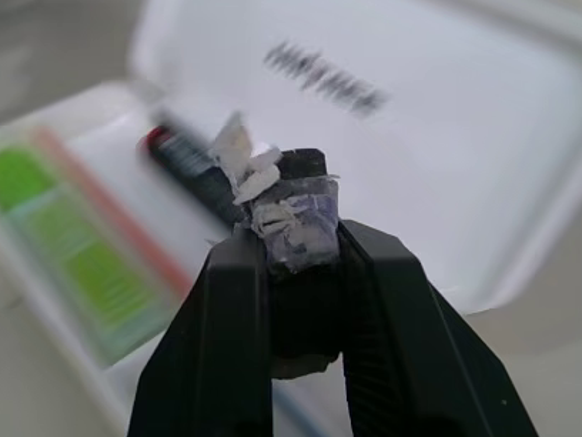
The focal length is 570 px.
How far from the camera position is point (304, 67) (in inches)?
7.96

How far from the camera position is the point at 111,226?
20.3cm

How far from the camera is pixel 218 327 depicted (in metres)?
0.067

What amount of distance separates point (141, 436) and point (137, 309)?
11.7cm

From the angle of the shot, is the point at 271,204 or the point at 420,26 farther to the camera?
the point at 420,26

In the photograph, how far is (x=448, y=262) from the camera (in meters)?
0.169

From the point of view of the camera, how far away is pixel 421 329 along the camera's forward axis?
2.73 inches

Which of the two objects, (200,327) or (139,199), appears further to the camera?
(139,199)

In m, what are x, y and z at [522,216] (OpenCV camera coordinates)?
(0.063, -0.001, 0.157)

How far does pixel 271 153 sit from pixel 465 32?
98 mm

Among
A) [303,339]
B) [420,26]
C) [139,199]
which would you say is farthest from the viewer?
[139,199]

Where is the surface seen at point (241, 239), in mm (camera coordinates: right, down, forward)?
(-8, 3, 90)

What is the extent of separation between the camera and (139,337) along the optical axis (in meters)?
0.167

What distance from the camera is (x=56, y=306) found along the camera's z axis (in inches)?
6.99

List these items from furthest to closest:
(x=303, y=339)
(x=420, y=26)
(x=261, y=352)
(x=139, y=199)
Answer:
(x=139, y=199) > (x=420, y=26) > (x=303, y=339) > (x=261, y=352)

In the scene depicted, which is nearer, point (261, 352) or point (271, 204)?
point (261, 352)

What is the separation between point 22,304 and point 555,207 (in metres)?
0.175

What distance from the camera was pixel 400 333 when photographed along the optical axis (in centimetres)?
6.8

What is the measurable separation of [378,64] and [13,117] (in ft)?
0.615

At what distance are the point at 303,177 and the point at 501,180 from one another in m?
0.089

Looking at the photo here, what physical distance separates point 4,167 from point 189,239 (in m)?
0.081

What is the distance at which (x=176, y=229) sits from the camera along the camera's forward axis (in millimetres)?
215

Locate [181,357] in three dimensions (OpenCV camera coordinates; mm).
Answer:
(-13, 17, 67)
